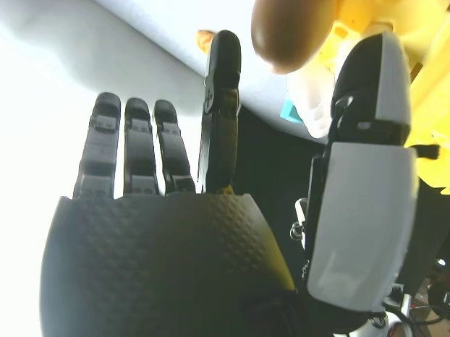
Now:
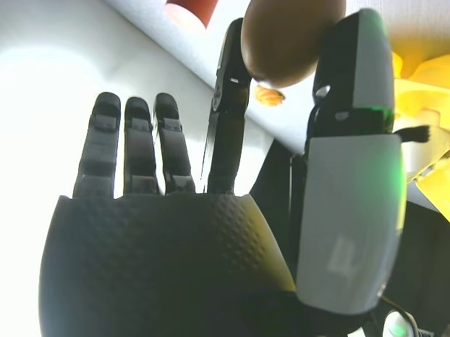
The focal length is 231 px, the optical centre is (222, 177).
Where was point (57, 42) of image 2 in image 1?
out of view
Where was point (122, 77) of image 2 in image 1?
[40, 32]
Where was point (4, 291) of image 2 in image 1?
out of view
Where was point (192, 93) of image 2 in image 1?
[135, 53]
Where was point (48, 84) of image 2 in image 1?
out of view
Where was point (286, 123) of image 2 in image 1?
[245, 81]
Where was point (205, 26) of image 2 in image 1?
out of view
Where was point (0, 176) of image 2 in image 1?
out of view
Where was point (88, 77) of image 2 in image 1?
out of view
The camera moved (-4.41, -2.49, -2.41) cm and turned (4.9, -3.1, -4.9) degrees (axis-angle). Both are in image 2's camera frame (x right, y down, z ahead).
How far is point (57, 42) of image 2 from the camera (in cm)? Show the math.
Same point in image 1: out of view, so can't triangulate
Depth ~ 22.6 cm
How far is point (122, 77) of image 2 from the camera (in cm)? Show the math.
Same point in image 1: (40, 32)
Lens distortion: too large to triangulate
Depth ~ 28.0 cm
